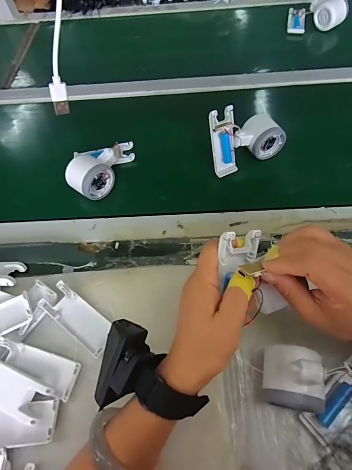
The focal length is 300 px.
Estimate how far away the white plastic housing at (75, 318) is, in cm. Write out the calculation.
Opposite edges: (56, 284), (109, 332)
Physical span ~ 8.7 cm
Span in the image = sqrt((109 - 56)**2 + (332 - 284)**2) = 72 px
Distance = focal length * physical span / span in the image = 300 * 8.7 / 72 = 36.2 cm
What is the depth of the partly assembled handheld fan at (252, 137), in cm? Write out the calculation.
Opposite edges: (210, 140), (286, 140)
Physical span ~ 12.0 cm
Span in the image = 286 - 210 = 76 px
Distance = focal length * physical span / span in the image = 300 * 12.0 / 76 = 47.4 cm
